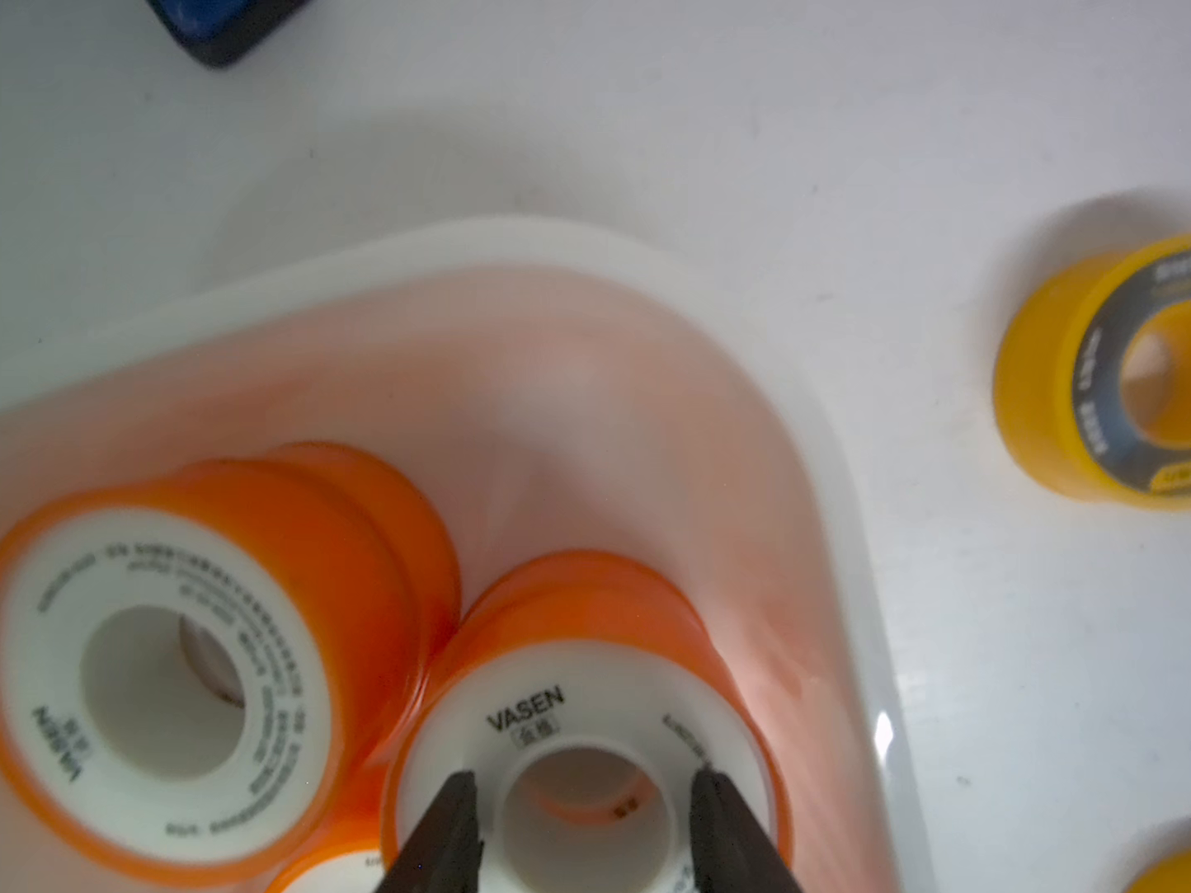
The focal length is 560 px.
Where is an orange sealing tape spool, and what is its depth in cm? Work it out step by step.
Position in the image: (188, 785)
Edge pixels: (20, 522), (341, 777)
Size in the image = sqrt((341 - 20)**2 + (777 - 522)**2) = 410 px
True size ~ 6.7 cm
Distance = focal length * true size / size in the image = 560 * 6.7 / 410 = 9.2 cm
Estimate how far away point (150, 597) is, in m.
0.094
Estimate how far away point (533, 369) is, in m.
0.137
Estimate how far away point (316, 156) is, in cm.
13.3
